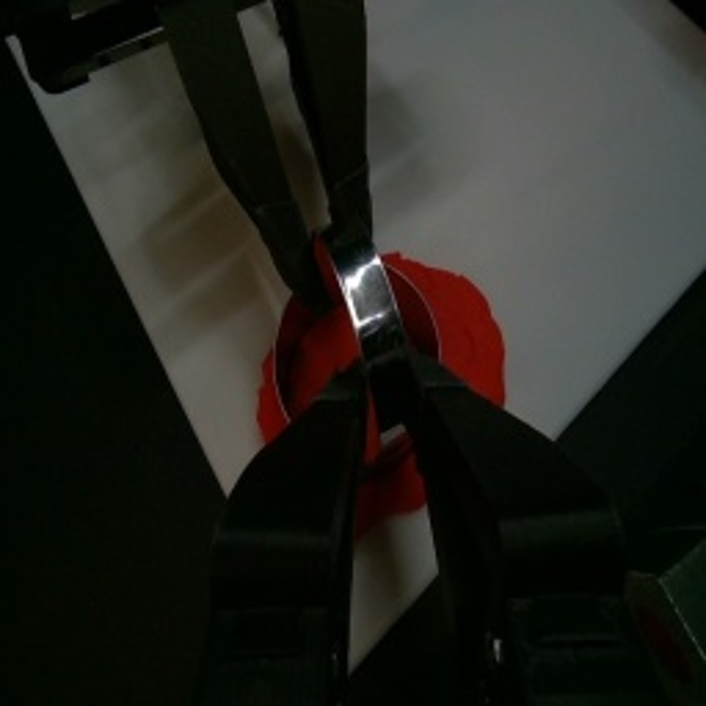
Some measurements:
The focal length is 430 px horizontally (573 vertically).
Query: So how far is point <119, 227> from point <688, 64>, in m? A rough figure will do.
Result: 0.26 meters
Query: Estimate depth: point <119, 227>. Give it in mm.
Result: 198 millimeters
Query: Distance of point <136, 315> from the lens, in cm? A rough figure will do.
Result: 19 centimeters
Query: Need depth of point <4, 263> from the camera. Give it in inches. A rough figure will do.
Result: 8 inches
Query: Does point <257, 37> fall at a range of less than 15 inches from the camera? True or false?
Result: true
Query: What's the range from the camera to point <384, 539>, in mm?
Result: 153 millimeters
